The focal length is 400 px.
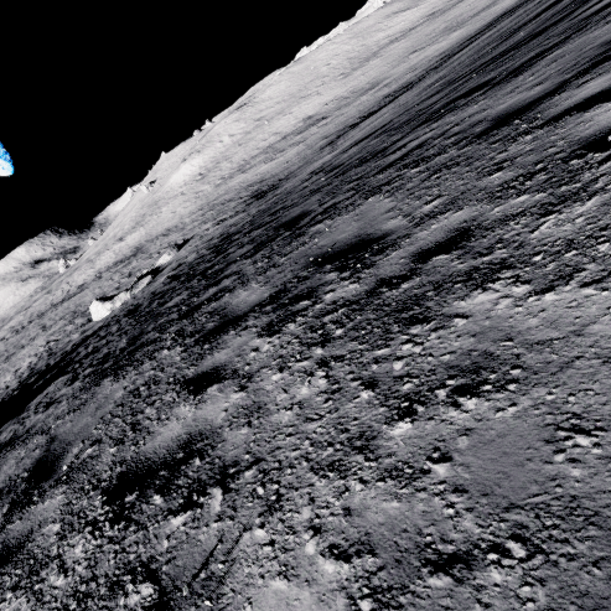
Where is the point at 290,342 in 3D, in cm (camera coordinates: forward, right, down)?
(313, -13, 29)

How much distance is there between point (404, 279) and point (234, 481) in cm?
172

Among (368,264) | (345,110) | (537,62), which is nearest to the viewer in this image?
(368,264)

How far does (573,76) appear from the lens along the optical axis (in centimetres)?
440

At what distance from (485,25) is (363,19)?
5441 cm

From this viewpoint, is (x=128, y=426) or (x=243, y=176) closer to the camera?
(x=128, y=426)

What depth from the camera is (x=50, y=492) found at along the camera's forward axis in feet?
11.7

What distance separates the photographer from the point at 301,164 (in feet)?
92.8

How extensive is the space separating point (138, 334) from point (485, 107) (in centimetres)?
743

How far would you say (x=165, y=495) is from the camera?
2396 mm

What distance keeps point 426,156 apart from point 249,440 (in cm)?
461

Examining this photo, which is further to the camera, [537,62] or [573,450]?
[537,62]

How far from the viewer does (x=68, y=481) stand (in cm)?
352

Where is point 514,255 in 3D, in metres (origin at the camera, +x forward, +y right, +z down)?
(2.28, 1.15, -0.28)

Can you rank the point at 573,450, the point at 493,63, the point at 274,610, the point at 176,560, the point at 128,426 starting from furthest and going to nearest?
the point at 493,63
the point at 128,426
the point at 176,560
the point at 274,610
the point at 573,450

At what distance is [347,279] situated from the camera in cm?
350

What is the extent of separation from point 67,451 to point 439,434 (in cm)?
430

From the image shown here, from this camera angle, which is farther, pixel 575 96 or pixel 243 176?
pixel 243 176

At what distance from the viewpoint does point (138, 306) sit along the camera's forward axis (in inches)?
573

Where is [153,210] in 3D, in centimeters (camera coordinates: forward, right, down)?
(6924, -2752, -1721)

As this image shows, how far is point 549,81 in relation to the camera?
4812mm

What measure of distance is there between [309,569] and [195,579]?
24.1 inches

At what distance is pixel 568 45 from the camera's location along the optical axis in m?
5.79
